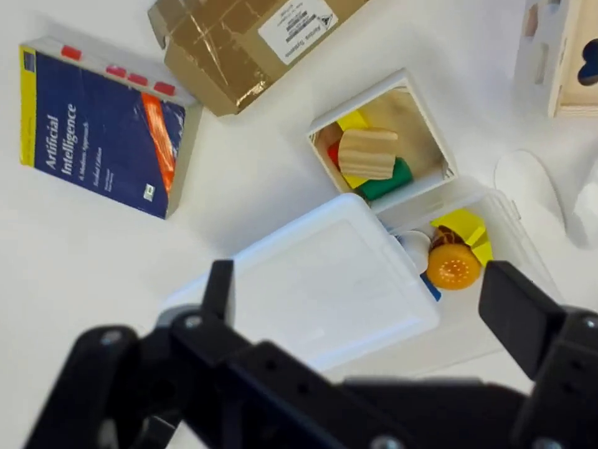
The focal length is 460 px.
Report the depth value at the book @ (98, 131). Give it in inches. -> 24.2 inches
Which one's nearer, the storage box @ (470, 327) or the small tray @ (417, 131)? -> the small tray
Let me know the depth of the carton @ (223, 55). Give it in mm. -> 519 millimetres
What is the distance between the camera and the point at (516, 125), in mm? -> 557 millimetres
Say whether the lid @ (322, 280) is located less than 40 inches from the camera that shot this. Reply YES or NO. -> YES
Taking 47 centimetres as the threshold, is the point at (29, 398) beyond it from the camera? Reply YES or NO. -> YES
